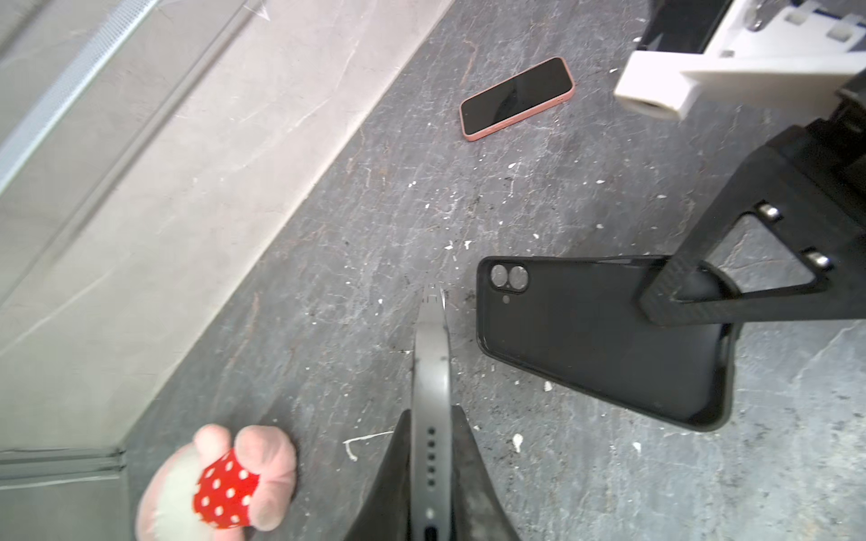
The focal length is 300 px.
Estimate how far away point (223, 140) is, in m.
0.484
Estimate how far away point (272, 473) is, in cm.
32.2
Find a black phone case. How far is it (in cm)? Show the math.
Location: (569, 329)
Endpoints: (586, 393), (631, 257)
Size in the image = √((631 - 586)² + (393 - 257)²) = 143 px
Physical size ≈ 8.3 cm
Distance from the camera = focal length · physical size / size in the image = 300 · 8.3 / 143 = 17.4 cm
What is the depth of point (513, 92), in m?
0.420
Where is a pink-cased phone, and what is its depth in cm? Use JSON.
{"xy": [560, 98], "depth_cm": 38.3}
